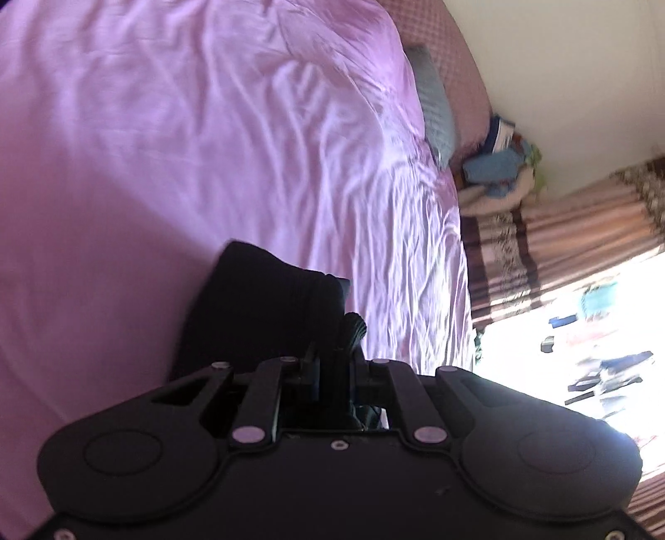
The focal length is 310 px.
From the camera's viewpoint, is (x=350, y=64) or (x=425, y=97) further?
(x=425, y=97)

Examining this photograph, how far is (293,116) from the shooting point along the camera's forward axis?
0.463 meters

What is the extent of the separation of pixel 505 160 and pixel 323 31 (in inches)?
63.12

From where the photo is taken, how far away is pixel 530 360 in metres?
2.290

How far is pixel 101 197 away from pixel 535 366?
9.679ft

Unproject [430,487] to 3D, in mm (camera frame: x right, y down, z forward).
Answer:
(18, 42, 48)

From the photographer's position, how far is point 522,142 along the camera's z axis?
1857 millimetres

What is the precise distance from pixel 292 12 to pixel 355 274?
0.775 meters

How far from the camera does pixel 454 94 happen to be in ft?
5.048

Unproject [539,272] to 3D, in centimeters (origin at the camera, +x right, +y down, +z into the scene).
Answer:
(123.8, -1.4, 164.3)

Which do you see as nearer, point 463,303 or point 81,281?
point 81,281

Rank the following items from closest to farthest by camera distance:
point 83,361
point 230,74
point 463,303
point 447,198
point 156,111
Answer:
point 83,361, point 156,111, point 230,74, point 463,303, point 447,198

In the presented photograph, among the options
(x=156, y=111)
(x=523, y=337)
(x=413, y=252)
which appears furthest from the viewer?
(x=523, y=337)

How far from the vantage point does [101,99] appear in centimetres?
19.1

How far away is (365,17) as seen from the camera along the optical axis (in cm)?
90.5

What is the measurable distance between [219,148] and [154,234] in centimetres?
14.3

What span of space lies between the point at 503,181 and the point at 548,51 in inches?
41.26

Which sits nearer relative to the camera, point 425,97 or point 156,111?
point 156,111

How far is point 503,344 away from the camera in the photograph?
2408mm

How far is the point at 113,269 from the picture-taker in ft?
0.623

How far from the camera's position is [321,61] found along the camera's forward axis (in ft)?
2.186

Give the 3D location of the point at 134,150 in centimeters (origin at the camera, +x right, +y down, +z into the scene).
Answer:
(-19.2, -11.6, 22.5)

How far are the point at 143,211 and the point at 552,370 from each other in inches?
115.61
